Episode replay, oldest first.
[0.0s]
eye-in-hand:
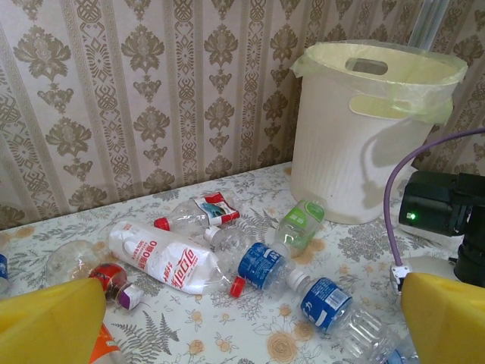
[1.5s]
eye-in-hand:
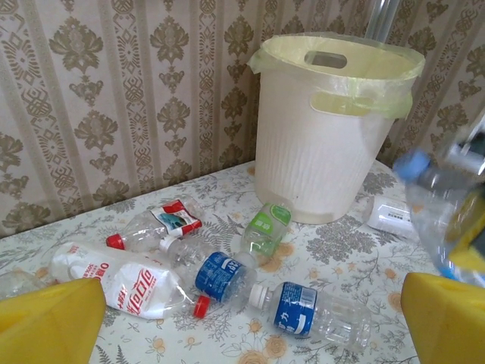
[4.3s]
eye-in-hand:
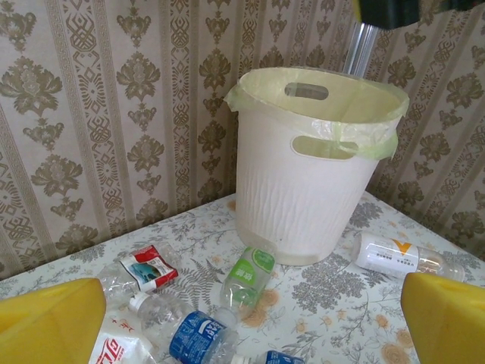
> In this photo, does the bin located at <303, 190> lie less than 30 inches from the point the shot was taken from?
yep
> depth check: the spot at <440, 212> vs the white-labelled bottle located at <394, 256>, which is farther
spot at <440, 212>
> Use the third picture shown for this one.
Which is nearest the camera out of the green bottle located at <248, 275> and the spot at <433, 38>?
green bottle located at <248, 275>
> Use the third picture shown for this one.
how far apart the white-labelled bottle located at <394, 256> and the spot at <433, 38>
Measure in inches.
19
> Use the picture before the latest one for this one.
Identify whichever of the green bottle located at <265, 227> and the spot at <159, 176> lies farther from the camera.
spot at <159, 176>
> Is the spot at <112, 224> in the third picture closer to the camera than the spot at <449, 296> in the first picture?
nope
